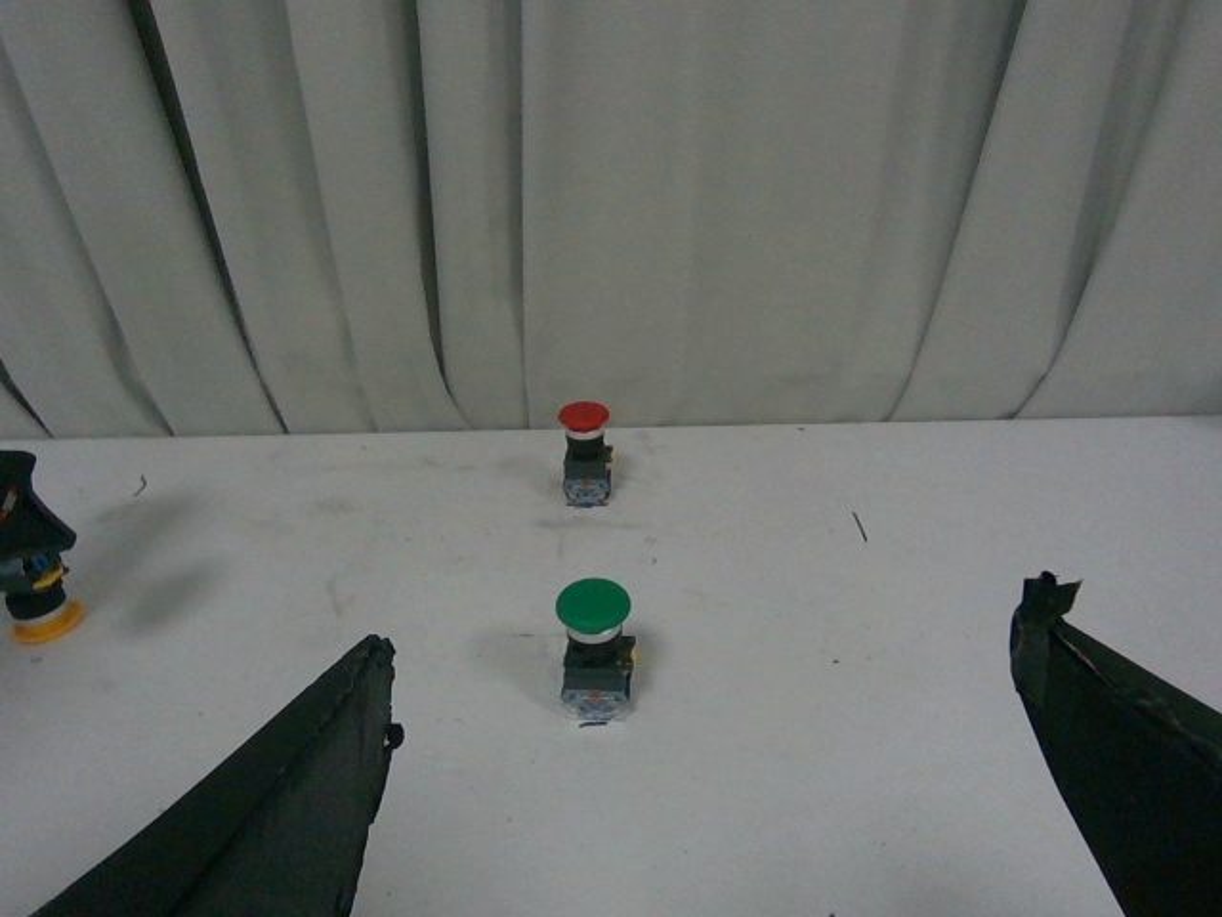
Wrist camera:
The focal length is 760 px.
How far should the jaws open to grab the green button? In centimeters, please. No need to be exact. Don't use digits. Four centimetres
